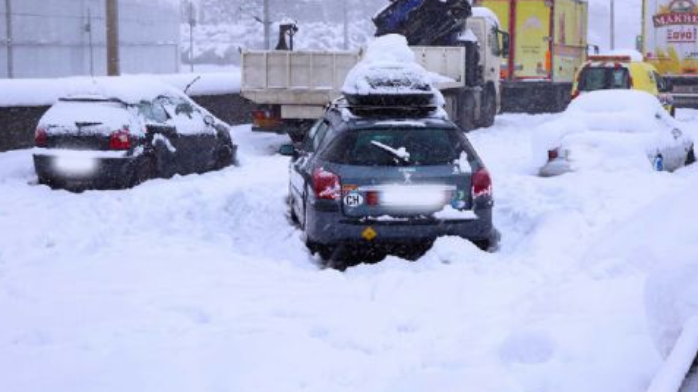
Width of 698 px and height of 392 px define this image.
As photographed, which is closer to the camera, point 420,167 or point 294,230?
point 420,167

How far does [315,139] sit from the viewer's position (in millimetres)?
10494

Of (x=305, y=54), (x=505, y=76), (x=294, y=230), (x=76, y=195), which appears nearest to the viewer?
(x=294, y=230)

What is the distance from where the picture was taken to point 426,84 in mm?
12109

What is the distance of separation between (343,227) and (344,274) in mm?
407

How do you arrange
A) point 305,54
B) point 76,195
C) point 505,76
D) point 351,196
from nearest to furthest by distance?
point 351,196, point 76,195, point 305,54, point 505,76

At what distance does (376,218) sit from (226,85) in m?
14.6

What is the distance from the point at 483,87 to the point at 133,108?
40.5 feet

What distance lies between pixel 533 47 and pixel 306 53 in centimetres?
1174

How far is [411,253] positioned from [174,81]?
1327cm

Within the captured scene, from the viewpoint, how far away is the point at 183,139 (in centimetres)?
1480

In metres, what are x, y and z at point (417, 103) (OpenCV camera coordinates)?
(0.76, -1.02, 11.22)

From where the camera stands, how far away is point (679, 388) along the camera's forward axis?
398cm

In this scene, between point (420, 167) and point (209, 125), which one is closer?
point (420, 167)

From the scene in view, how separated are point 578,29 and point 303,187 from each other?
23676 mm

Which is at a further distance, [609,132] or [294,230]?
[609,132]

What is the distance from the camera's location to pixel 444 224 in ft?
29.6

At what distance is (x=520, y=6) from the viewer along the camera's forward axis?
2869 cm

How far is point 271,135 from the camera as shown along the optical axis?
73.3 ft

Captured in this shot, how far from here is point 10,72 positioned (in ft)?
195

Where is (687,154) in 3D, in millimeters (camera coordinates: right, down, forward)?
(5588, -685, 16646)

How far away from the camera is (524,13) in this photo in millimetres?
28618

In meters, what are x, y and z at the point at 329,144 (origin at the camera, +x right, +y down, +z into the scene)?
(-0.17, -0.47, 9.33)
